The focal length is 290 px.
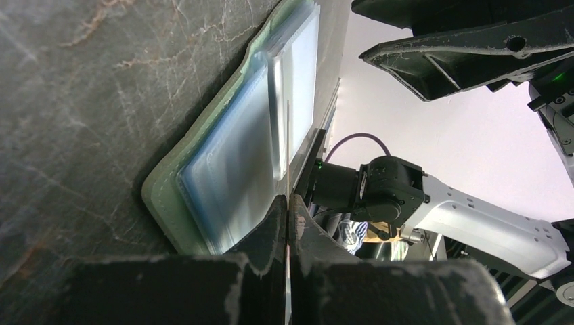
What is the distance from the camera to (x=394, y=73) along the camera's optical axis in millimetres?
189

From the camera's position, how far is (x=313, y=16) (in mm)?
162

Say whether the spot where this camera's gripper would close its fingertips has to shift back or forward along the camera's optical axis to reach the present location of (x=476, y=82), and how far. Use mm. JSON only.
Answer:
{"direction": "forward", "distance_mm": 46}

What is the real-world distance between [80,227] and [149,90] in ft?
0.12

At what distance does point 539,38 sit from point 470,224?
0.27m

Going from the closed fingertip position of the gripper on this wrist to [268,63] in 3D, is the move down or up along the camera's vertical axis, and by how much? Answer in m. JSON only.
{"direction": "up", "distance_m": 0.062}

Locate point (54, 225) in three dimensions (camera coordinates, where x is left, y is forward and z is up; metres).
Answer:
(0.046, 0.056, -0.012)

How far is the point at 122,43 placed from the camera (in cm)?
6.2

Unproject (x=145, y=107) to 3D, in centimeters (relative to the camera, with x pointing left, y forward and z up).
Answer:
(3.7, 7.3, 1.4)

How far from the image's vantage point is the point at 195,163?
0.09m

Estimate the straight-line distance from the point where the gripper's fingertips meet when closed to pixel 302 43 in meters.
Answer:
0.08

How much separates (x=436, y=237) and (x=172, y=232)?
0.97m

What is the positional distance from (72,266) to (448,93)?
0.23m

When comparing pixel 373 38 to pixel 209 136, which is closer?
pixel 209 136

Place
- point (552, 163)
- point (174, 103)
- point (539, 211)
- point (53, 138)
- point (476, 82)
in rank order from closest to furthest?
point (53, 138) → point (174, 103) → point (476, 82) → point (552, 163) → point (539, 211)

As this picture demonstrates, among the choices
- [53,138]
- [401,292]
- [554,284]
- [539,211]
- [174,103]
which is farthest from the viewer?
[539,211]

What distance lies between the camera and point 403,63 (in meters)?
0.18

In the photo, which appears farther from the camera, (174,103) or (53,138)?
(174,103)

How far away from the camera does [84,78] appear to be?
0.181 feet

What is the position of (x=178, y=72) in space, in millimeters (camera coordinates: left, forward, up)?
(32, 83, 26)

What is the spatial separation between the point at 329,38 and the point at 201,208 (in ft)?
1.03

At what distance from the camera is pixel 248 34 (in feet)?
0.40

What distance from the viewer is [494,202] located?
707mm

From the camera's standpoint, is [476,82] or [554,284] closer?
[476,82]

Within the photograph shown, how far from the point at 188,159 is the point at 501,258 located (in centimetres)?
44.3

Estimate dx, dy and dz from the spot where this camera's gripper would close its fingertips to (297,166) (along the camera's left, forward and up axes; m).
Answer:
(-0.009, 0.188, 0.015)

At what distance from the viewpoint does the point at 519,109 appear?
0.57 m
